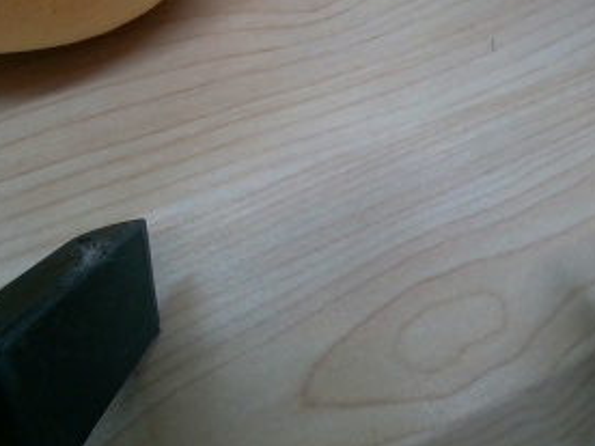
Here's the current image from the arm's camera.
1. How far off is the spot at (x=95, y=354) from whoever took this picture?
About 72 mm.
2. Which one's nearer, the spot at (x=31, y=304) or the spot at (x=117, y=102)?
The spot at (x=31, y=304).
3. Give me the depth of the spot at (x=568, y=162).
About 106 mm.
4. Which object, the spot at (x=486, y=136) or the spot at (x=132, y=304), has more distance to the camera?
The spot at (x=486, y=136).
